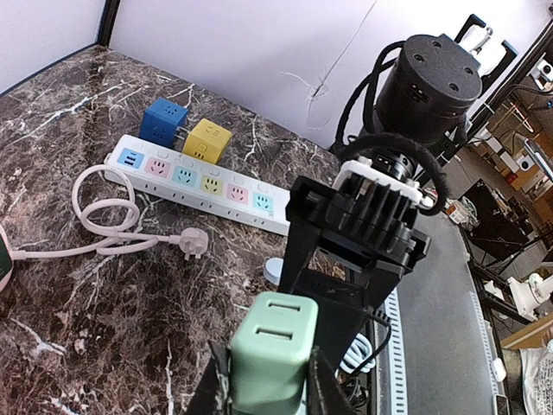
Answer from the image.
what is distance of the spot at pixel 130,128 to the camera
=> ~46.8 cm
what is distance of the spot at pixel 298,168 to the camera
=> ~62.7 cm
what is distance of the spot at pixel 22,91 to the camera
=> ~39.1 cm
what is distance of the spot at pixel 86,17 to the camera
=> ~52.7 cm
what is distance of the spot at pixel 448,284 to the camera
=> ~63.0 cm
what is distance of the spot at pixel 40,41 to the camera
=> ~41.8 cm
